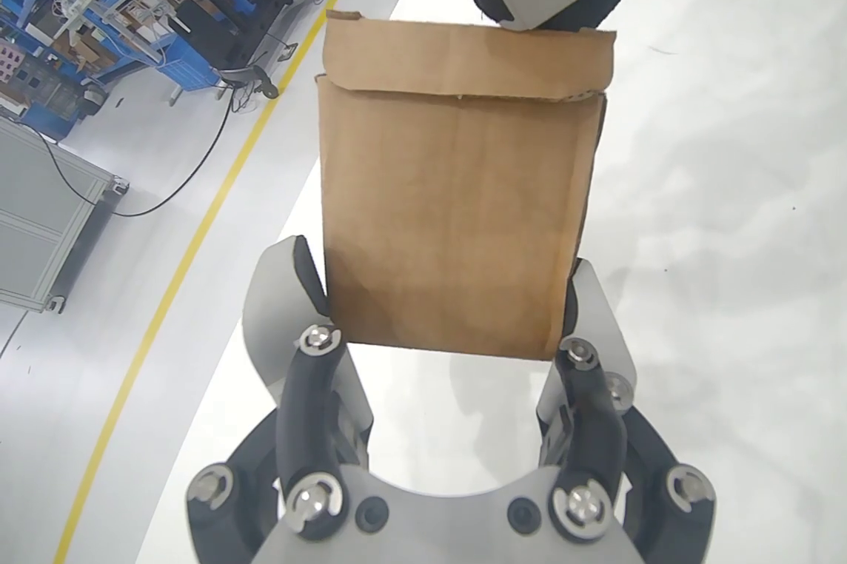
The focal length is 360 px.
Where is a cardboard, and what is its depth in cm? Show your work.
Pixel: (459, 141)
Edge pixels: (444, 350), (468, 27)
Apparent span = sqrt((468 - 444)**2 + (350 - 27)**2) = 324 px
Actual span ~ 9.4 cm
Depth = focal length * actual span / apparent span = 360 * 9.4 / 324 = 10.4 cm
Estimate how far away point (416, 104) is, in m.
0.098
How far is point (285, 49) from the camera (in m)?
2.048
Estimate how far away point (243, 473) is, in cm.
7.4
